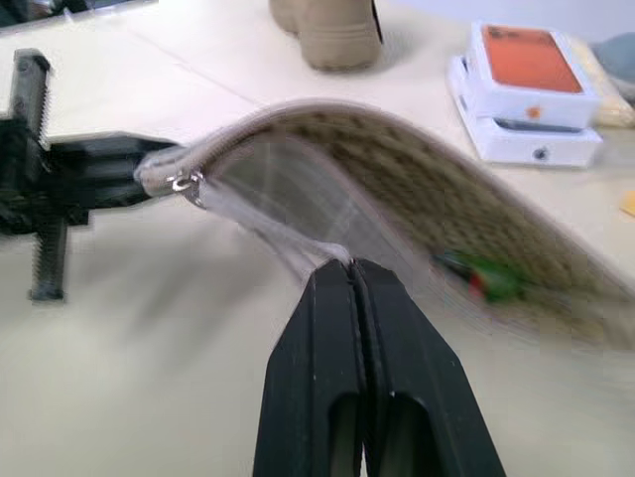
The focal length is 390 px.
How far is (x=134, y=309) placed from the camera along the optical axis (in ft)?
0.760

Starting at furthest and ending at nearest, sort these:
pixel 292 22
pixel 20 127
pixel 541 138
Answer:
1. pixel 292 22
2. pixel 541 138
3. pixel 20 127

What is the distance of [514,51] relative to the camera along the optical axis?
384mm

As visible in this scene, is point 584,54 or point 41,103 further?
point 584,54

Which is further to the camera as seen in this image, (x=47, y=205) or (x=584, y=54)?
(x=584, y=54)

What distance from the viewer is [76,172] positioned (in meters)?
0.187

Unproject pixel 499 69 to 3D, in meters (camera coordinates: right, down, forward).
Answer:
(0.170, -0.154, 0.355)

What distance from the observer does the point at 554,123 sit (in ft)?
1.106

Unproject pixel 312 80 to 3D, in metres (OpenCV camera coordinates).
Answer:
(-0.001, -0.180, 0.449)

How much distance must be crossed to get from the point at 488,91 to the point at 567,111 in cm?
6.9

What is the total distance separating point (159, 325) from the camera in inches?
8.89

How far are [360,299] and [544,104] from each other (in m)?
0.338

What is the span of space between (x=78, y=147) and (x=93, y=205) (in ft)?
0.097

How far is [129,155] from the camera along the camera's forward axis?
0.194 metres

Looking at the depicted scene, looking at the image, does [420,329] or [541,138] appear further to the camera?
[541,138]

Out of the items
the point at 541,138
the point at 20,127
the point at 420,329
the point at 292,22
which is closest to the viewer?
the point at 420,329

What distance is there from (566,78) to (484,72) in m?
0.072

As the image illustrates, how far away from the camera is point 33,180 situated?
176mm

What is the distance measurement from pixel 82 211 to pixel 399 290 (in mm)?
179

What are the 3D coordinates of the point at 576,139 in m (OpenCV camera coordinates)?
(0.225, -0.084, 0.331)

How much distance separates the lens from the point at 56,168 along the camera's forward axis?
0.618ft

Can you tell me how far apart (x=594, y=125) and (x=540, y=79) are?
96mm

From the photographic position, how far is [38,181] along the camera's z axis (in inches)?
7.04
